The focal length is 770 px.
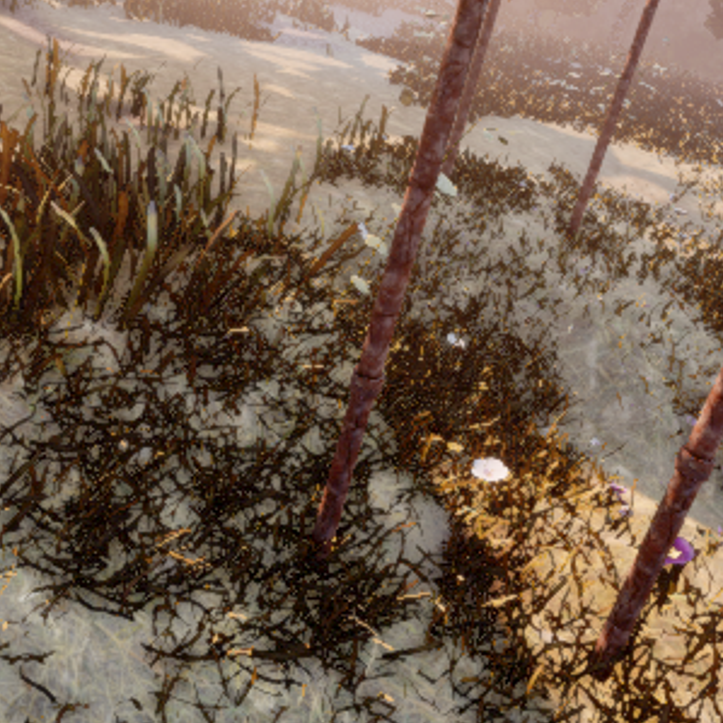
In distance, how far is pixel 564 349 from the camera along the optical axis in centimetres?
1005

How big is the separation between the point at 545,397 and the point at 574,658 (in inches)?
153

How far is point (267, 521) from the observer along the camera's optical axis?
5.81 m

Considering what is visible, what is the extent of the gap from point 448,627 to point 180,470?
7.17 ft

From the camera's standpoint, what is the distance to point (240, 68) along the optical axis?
1865 cm

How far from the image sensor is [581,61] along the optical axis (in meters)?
46.7

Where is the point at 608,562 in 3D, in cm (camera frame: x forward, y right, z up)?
(684, 191, -151)

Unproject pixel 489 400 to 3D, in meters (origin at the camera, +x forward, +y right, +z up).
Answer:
(9.21, 1.40, -0.36)

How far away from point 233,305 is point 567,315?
5.20 metres

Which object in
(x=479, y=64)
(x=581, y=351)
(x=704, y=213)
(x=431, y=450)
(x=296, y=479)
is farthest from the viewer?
(x=704, y=213)

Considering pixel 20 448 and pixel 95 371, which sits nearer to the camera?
pixel 20 448

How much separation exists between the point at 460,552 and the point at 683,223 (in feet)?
43.1

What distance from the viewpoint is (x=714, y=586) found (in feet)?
22.5

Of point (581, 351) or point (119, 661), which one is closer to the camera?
point (119, 661)

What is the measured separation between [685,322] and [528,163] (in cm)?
813

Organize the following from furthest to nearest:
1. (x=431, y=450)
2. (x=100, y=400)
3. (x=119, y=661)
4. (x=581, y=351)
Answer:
(x=581, y=351) > (x=431, y=450) > (x=100, y=400) > (x=119, y=661)

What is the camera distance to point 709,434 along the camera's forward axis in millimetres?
5129

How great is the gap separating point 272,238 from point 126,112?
21.4ft

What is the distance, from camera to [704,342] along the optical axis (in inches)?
403

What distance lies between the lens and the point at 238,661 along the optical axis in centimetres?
498

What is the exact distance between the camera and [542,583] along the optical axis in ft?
20.9

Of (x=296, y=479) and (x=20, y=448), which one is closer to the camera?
(x=20, y=448)

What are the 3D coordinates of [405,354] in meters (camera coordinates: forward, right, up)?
(8.30, 0.42, 0.13)
